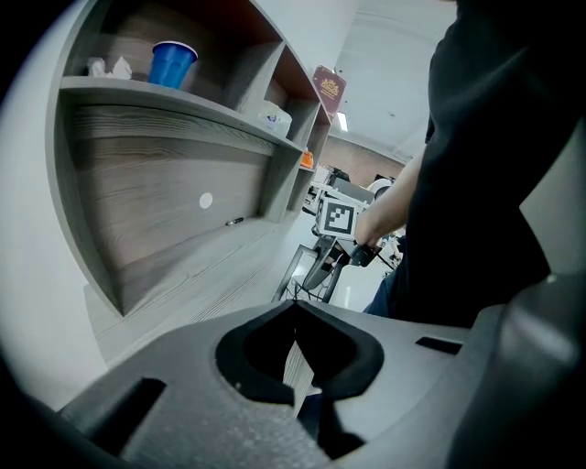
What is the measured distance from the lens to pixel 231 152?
1.211 ft

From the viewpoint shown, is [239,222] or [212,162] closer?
[212,162]

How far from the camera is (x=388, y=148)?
3850 mm

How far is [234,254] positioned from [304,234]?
349 mm

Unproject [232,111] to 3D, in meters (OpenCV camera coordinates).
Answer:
(-0.104, -0.211, 0.183)

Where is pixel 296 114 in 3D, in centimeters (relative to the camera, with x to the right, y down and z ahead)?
(1.7, -47.5, 46.0)

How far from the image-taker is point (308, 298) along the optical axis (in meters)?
0.295

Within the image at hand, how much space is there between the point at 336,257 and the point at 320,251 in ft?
0.114

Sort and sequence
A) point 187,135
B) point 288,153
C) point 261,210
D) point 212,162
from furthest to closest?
point 261,210 → point 288,153 → point 212,162 → point 187,135

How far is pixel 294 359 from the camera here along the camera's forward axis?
7.73 inches

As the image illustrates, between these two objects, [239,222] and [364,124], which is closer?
[239,222]

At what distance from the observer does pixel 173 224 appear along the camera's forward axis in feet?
1.007

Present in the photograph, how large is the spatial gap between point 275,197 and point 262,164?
6.10 inches

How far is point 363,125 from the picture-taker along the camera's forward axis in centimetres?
335.4

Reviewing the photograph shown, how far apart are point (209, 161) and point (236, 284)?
0.333 metres

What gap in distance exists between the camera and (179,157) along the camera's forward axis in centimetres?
24.2

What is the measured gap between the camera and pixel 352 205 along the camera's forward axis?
0.237m
